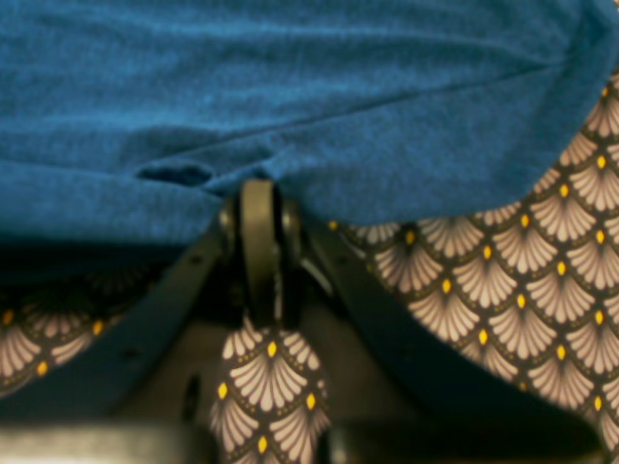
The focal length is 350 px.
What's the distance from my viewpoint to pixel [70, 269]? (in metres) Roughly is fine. 0.14 m
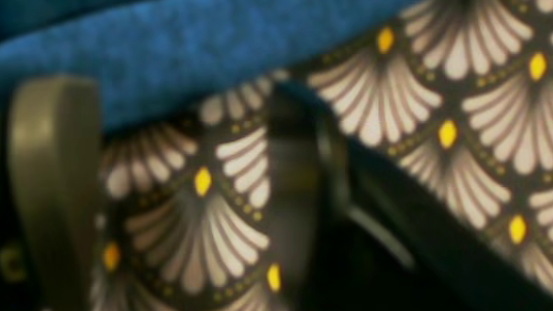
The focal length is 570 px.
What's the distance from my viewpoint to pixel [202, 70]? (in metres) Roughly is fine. 0.13 m
